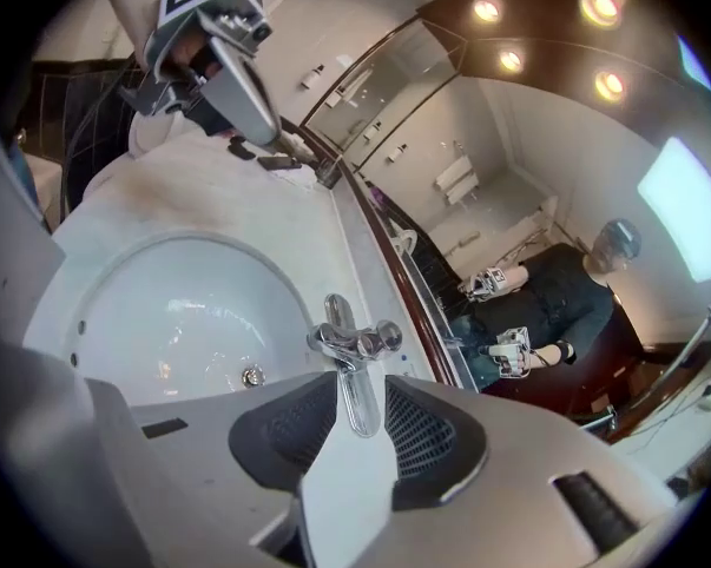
**Can you tell me whether the spot at <301, 158> or the spot at <327, 225> is closer to the camera?**
The spot at <327, 225>

**Can you tell me whether the spot at <469, 404> or the spot at <472, 312> is closer to the camera?**
The spot at <469, 404>

**Can you tell me whether the spot at <236, 172> or the spot at <353, 207> is closer to the camera?**
The spot at <236, 172>

**distance from camera to the spot at <347, 404>? I need it in cm.**
24.6 centimeters

**How far from the spot at <301, 158> is the spot at <347, 404>? I need it in cm.**
97.0 centimeters

**how far the spot at <327, 225> from the spot at <236, 172>
I need it in cm.**
30.3 centimeters

